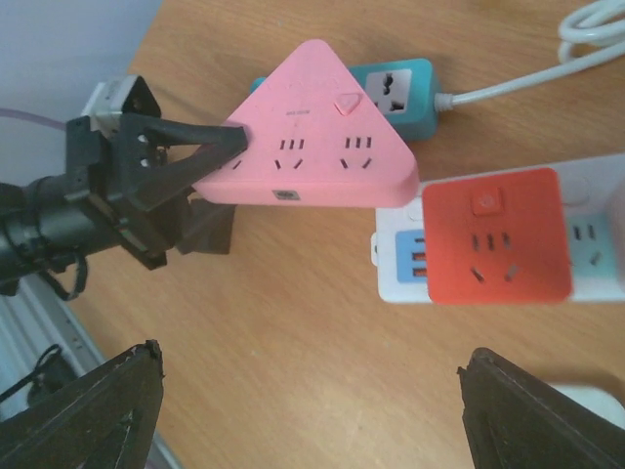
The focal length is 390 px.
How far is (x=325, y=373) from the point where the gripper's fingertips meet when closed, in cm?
20.9

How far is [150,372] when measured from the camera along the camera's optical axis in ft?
0.288

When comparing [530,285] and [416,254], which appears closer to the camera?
[530,285]

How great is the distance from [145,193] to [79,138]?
0.054 m

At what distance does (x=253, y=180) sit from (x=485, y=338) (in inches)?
7.04

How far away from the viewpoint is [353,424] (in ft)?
0.899

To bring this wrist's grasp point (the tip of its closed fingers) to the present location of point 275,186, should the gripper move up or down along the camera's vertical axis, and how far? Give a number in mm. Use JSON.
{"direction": "up", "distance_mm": 62}

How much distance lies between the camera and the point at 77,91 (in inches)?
19.92

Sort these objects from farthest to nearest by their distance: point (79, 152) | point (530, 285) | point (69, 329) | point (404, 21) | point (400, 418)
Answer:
point (69, 329) → point (404, 21) → point (400, 418) → point (79, 152) → point (530, 285)

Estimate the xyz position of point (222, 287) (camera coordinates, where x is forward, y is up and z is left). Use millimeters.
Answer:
(352, -51, 80)

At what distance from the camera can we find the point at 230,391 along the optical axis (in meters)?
0.328

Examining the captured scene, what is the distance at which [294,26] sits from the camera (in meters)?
0.368

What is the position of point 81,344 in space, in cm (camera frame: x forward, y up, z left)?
(43.1, -12.8, 25.8)

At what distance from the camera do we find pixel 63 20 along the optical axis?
1.504ft

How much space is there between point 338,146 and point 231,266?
0.563ft

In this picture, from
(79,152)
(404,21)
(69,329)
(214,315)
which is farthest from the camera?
(69,329)

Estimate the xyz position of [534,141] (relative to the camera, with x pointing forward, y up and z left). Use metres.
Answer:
(0.252, 0.060, -0.149)

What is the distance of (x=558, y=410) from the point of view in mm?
61

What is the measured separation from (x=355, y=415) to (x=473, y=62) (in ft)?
0.891

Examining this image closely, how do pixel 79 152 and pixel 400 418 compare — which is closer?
pixel 79 152

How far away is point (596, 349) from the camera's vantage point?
0.713ft

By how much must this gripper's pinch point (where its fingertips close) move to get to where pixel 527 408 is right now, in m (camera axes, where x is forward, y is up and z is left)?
(-0.029, 0.003, -0.037)

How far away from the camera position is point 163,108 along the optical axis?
17.23 inches

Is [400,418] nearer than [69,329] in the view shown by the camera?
Yes

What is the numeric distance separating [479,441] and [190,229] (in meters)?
0.230

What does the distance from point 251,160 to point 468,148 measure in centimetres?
15.2

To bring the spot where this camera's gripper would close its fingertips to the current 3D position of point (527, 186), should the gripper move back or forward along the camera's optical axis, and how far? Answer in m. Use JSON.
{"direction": "forward", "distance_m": 0.073}
